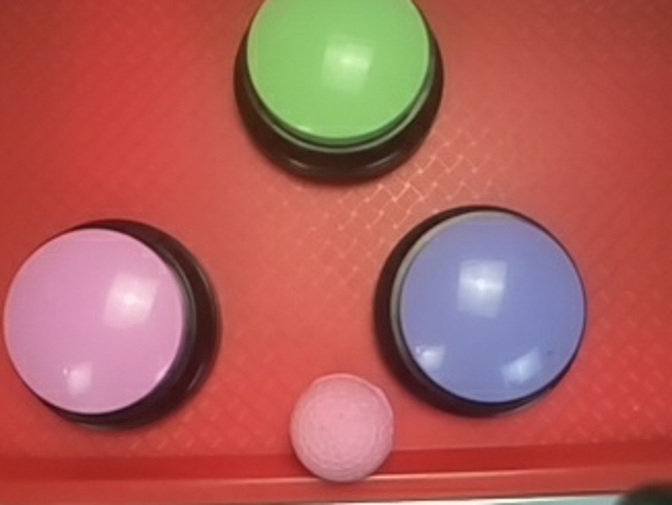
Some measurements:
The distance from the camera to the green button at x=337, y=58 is 0.270 m.
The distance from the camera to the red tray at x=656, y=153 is 0.297 m.
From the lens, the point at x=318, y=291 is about 0.287 m away.
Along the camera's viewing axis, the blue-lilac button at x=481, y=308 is 0.254 m out.
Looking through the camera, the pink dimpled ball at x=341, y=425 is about 0.253 m away.
